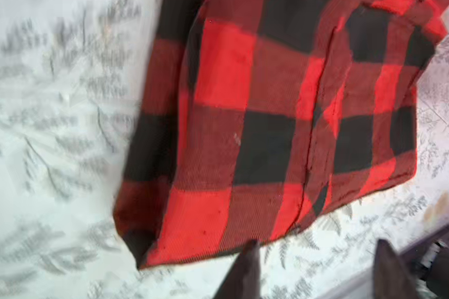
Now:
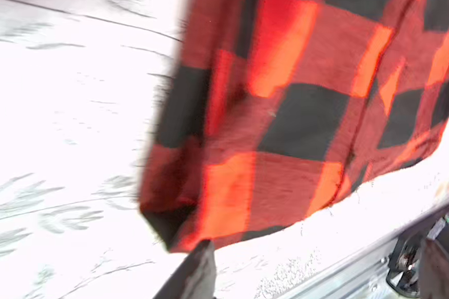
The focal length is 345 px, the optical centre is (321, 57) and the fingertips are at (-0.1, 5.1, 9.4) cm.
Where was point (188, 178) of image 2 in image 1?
[161, 209]
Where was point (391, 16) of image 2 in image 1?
[320, 49]
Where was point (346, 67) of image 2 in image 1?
[287, 94]
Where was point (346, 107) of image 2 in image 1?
[294, 130]
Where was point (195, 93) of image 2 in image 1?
[159, 134]
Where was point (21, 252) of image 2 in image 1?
[29, 290]
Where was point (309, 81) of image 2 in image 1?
[255, 108]
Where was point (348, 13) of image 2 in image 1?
[280, 48]
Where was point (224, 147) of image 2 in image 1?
[184, 173]
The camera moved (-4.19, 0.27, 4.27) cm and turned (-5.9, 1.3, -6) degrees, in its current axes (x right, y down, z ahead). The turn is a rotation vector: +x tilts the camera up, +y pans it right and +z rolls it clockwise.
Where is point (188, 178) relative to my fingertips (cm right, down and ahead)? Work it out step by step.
Match in image 1: (161, 209)
Lens distortion: small
Without the rotation = (161, 209) rotated by (5.9, -1.3, 6) degrees = (145, 153)
Shift in x = 145 − 188 = -43 px
Pixels from centre = 145 − 321 = -176 px
Depth = (focal length × move right − pixels from centre × move ahead) / shift = (345 × (-4.19) − (-176) × 4.27) / (-43) = (-1445.55 − (-751.52)) / (-43) = -694.03 / (-43) = 16.1 cm
Right of the camera ≈ -6.2 cm
Down from the camera ≈ 5.3 cm
Offset = (right, down, depth) − fingertips = (-6.2, 5.3, 16.1) − (-0.1, 5.1, 9.4) = (-6.1, 0.2, 6.7) cm
Between the fingers? no
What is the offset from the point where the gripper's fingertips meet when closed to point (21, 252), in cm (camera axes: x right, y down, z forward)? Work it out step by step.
Match in image 1: (29, 290)
Lens distortion: small, but non-square pixels can throw off triangulation
Depth ≈ 14.2 cm
Right of the camera ≈ -12.4 cm
Down from the camera ≈ 7.5 cm
Offset = (right, down, depth) − fingertips = (-12.4, 7.5, 14.2) − (-0.1, 5.1, 9.4) = (-12.3, 2.4, 4.8) cm
Between the fingers? no
